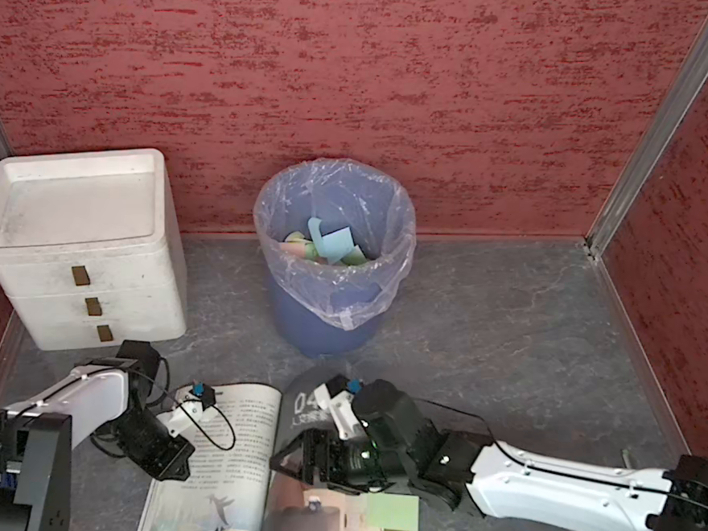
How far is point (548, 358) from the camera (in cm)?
104.8
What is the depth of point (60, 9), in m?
0.898
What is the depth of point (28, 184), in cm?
97.3
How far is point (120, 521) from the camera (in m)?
0.863
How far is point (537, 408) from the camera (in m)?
0.989
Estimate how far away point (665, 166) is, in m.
1.057
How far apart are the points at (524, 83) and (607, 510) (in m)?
0.745
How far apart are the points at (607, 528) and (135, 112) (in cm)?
92.9
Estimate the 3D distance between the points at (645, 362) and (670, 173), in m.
0.352
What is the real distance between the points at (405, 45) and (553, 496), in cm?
71.5
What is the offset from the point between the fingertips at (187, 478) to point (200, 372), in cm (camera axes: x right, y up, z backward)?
0.0, 14.4, -13.2
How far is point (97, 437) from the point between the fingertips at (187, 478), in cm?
19.9
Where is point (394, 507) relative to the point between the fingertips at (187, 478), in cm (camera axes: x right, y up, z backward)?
31.4, -3.3, 3.1
